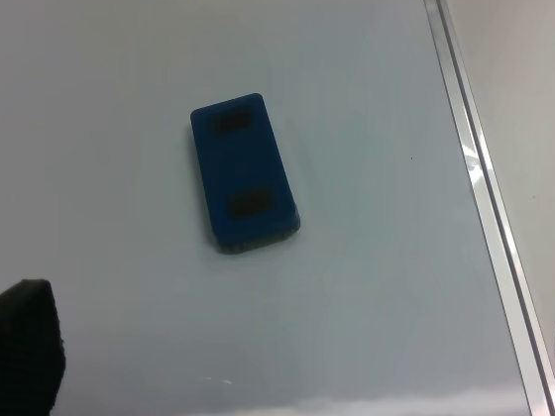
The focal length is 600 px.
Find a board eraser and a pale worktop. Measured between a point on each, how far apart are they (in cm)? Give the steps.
Board eraser: at (244, 171), depth ≈ 40.1 cm
Pale worktop: at (546, 90), depth ≈ 44.2 cm
Offset in the image plane ≈ 22.7 cm
Depth offset = 44.2 − 40.1 = 4.1 cm
Total distance = √(offset in the image plane² + depth offset²) = √(22.7² + 4.1²) = 23.1 cm
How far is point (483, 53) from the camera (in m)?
0.471
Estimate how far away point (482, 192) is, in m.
0.396
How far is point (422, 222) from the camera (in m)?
0.387
